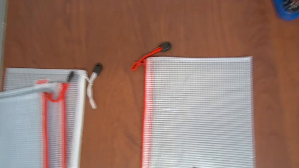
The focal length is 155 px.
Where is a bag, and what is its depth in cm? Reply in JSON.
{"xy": [198, 134], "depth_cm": 25.5}
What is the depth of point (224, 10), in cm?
27.8
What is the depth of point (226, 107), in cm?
25.4
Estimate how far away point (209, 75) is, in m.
0.27
